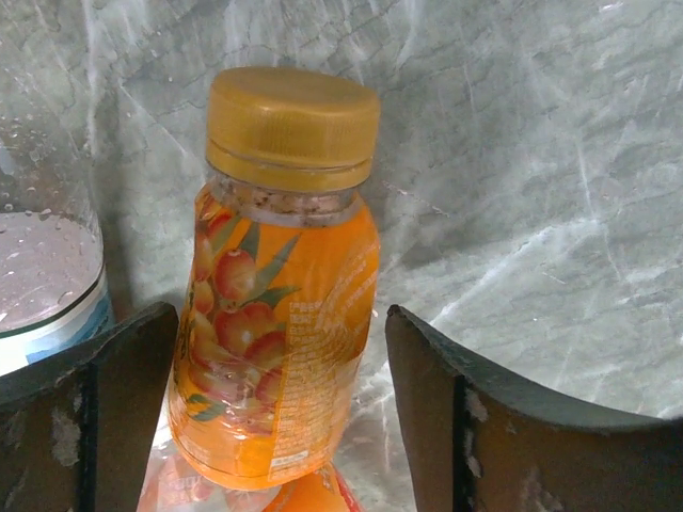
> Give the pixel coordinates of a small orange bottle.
<280, 288>
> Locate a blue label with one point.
<74, 330>
